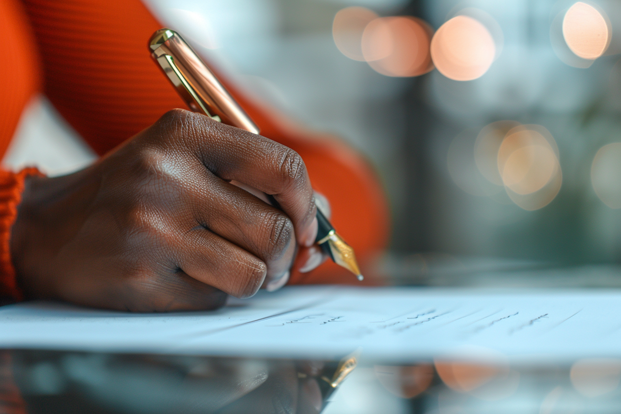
Measured side to side, is the gold nib at pixel 343,254 larger than 2 cm?
Answer:
no
What is the true length of the gold nib at pixel 343,254, not its size in pixels?
Answer:
about 2.4 cm
Can you tell how far the gold nib at pixel 343,254 is from the camera?
Answer:
about 24.7 cm
Measure the fountain pen for me, longest side.
Answer:
about 13.0 cm
